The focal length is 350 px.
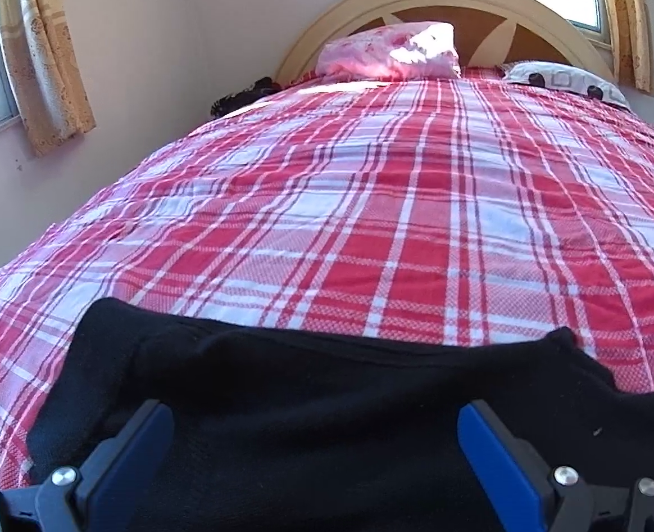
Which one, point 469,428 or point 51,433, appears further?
point 51,433

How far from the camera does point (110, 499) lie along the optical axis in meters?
0.053

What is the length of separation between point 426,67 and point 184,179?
101.7 cm

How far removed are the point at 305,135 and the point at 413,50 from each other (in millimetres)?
880

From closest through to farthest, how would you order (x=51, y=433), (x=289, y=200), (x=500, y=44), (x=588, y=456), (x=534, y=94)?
1. (x=588, y=456)
2. (x=51, y=433)
3. (x=289, y=200)
4. (x=534, y=94)
5. (x=500, y=44)

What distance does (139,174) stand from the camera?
0.548 m

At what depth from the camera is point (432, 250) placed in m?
0.232

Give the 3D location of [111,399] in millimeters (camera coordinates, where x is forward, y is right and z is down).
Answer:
(131, -103, 61)

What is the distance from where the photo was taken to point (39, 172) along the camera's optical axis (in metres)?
0.968

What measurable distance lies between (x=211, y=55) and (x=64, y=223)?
1.800 metres

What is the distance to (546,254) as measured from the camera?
21.5 cm

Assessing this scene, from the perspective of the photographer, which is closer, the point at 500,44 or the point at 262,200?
the point at 262,200

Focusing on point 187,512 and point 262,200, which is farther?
point 262,200

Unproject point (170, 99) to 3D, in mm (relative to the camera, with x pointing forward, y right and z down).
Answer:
(1593, -836, -939)

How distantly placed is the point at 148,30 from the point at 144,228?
1773 millimetres

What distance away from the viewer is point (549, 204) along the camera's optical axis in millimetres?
273

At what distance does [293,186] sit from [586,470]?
1.101 feet

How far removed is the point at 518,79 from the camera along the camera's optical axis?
1079mm

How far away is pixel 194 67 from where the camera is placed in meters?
1.734

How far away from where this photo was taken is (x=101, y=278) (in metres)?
0.258

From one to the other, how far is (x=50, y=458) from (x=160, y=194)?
1.170 ft

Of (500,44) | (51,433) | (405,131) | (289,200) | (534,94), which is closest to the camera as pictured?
(51,433)

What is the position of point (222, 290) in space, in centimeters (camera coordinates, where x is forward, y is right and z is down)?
(22.0, -6.9, 1.5)
